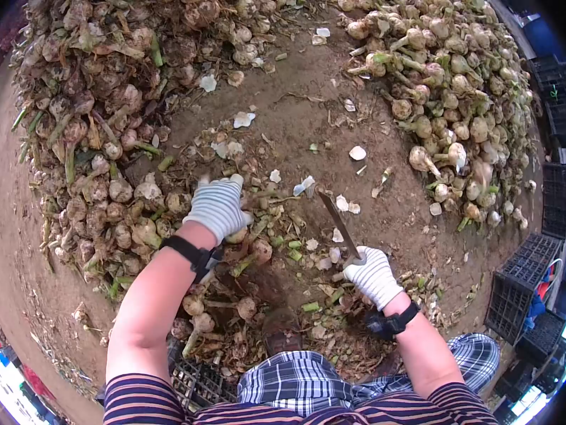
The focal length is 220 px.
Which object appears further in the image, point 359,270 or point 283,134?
point 283,134

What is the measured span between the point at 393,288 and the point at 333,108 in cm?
37.8

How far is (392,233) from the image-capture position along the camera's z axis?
1.574 ft

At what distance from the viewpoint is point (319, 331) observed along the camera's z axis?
484mm

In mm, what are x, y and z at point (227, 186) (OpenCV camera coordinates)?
(-90, -42, 344)

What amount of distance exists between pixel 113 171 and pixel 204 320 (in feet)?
1.274

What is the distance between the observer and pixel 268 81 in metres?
0.418

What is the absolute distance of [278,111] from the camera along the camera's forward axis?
1.386 feet

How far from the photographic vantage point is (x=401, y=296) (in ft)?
0.963

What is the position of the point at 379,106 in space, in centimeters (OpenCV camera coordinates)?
(23.3, -25.3, 44.1)

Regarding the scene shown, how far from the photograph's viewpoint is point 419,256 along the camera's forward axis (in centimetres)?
49.1

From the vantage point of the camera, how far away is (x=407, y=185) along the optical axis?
47.0 centimetres

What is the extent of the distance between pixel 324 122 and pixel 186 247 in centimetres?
36.8

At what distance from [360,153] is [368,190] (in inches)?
3.39

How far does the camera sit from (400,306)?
283 mm

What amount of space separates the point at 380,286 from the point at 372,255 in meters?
0.056

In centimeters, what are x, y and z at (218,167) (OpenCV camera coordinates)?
(-13.1, -9.4, 43.0)

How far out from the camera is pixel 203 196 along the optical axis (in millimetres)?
330

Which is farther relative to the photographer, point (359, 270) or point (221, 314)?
point (221, 314)

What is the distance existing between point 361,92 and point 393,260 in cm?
41.3
